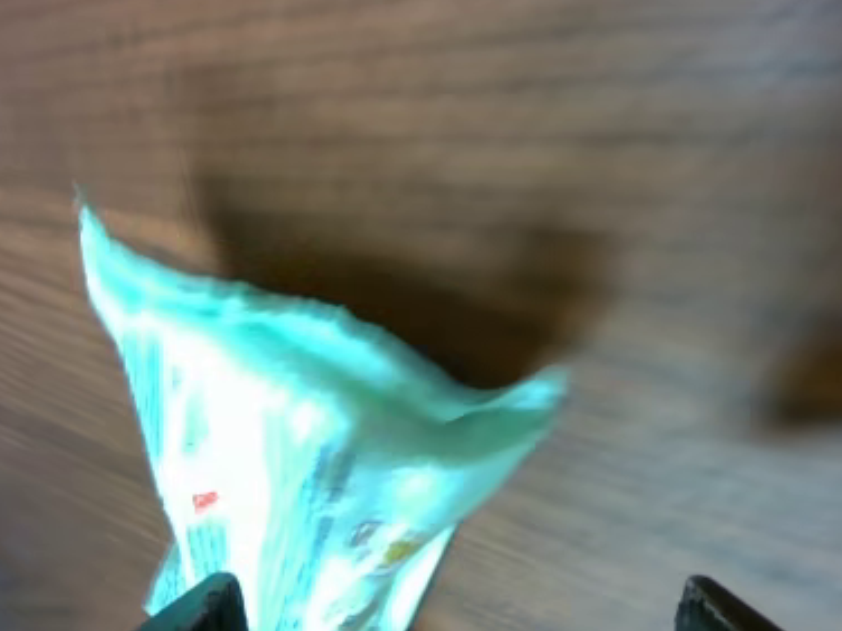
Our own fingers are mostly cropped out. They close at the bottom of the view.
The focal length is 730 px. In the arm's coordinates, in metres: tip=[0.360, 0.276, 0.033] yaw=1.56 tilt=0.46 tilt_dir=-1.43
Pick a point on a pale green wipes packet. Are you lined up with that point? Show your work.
Pale green wipes packet: at (325, 453)
Spot straight below the gripper: (557, 456)
Gap right in the picture ≈ -0.026 m
Gap up in the picture ≈ 0.011 m
Picture right, in the arm's axes = (cos(yaw), sin(yaw)) = (cos(1.56), sin(1.56)) = (0.011, 1.000)
Picture up, in the arm's axes = (-sin(yaw), cos(yaw)) = (-1.000, 0.011)
Move = gap right · picture right + gap up · picture up = -0.026 · (0.011, 1.000) + 0.011 · (-1.000, 0.011) = (-0.011, -0.026) m
Goal = tip + move = (0.360, 0.276) + (-0.011, -0.026) = (0.349, 0.250) m
Distance to move = √((-0.011)² + (-0.026)²) = 0.028 m
Lined up (within 0.02 m)? 0.028 ≥ 0.02, so no
